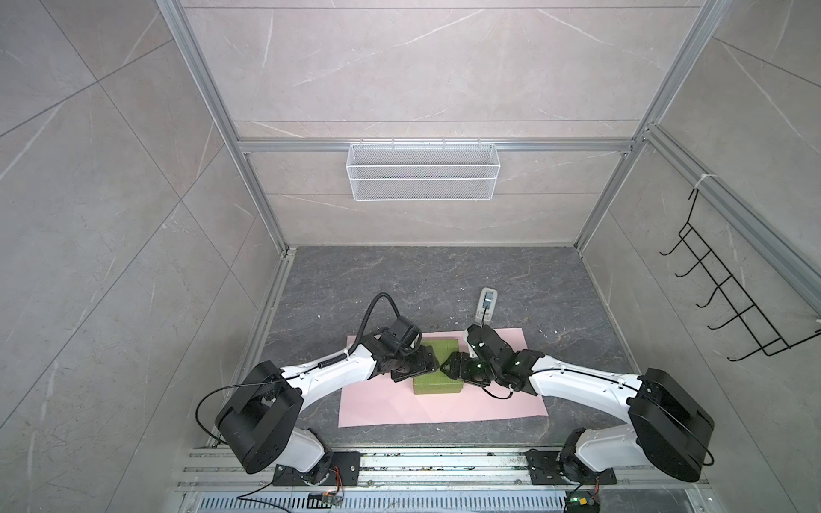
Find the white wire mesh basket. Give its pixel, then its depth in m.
(379, 175), 0.955 m
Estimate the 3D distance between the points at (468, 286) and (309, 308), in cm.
55.4
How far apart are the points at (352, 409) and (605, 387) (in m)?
0.618
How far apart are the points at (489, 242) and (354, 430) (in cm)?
82.9
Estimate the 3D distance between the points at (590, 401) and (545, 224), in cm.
81.4
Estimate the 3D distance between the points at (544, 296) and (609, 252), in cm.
28.7
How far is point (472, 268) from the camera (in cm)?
116.0
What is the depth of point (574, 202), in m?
1.111
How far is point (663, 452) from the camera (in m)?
0.434
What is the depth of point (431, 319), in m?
1.024
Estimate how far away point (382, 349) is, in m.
0.633
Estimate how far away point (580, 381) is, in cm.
52.7
